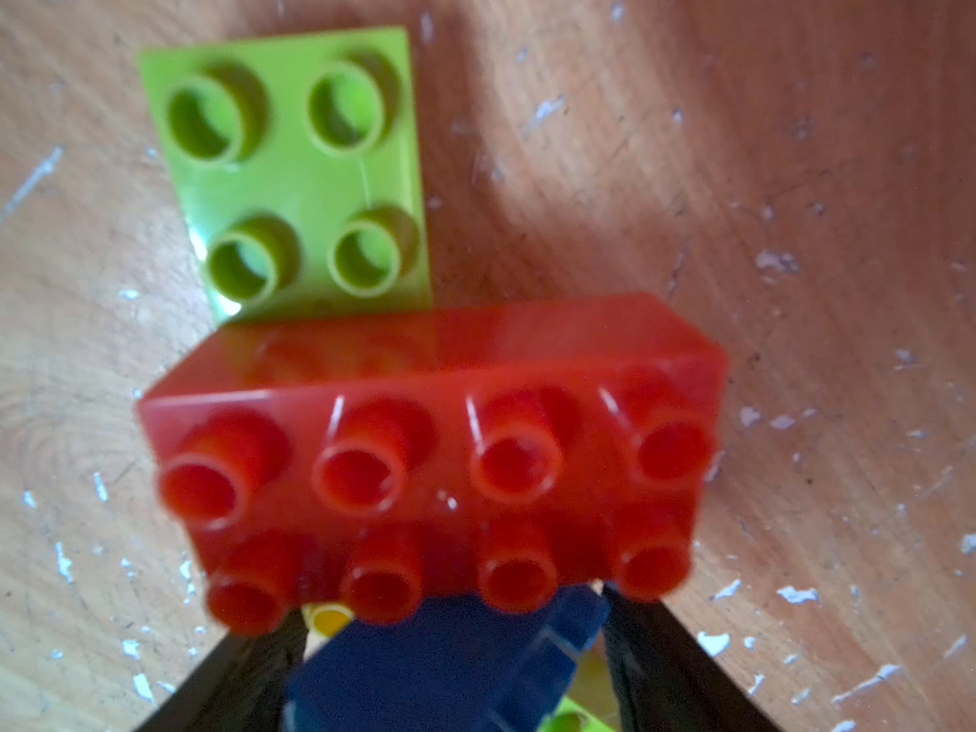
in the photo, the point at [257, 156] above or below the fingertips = Above.
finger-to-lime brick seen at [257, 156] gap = 8.7 cm.
